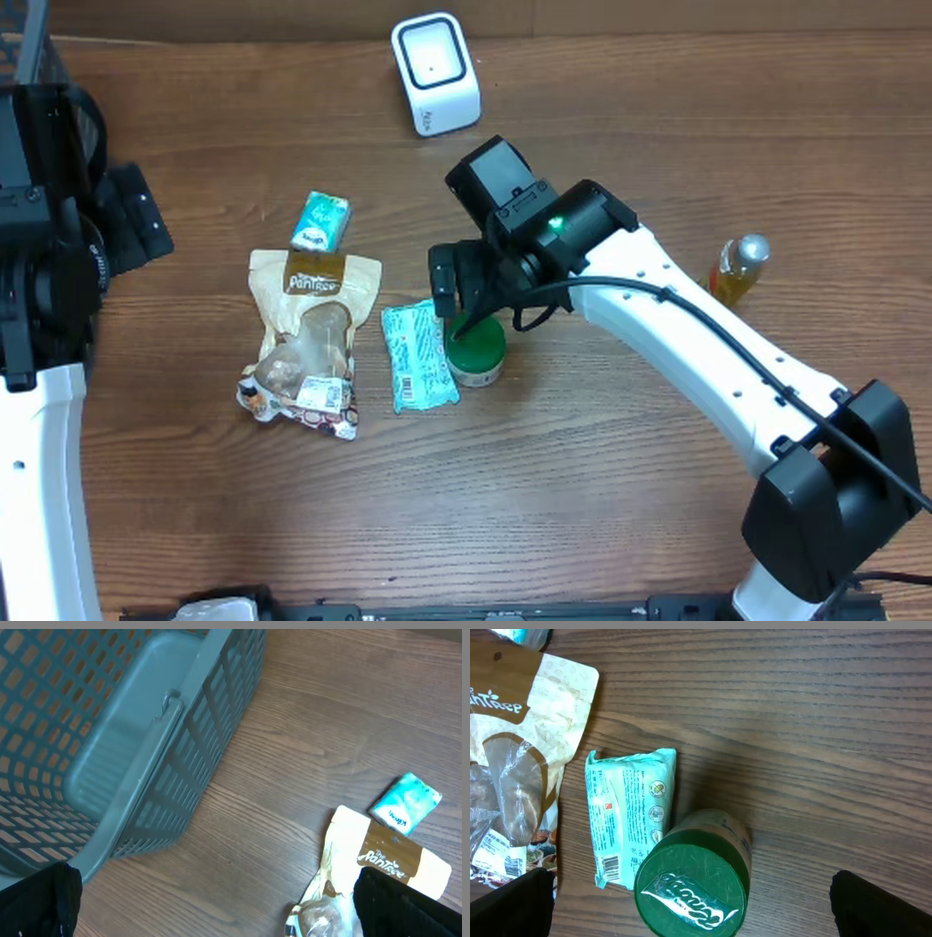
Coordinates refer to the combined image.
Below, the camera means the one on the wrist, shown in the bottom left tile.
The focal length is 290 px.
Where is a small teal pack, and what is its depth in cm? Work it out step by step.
Location: (407, 803)
Edge pixels: (386, 825), (424, 783)
Size in the image = √((424 − 386)² + (825 − 783)²) = 57 px
True size ≈ 7.6 cm
Depth = focal length × true size ÷ size in the image = 290 × 7.6 ÷ 57 = 38.7 cm
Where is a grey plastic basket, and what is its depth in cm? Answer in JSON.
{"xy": [89, 732], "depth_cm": 49.4}
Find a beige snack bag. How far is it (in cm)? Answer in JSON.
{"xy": [344, 841], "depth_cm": 36.7}
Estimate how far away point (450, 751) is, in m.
0.413
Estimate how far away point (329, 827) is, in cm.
38.2
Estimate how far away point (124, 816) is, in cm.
18.3
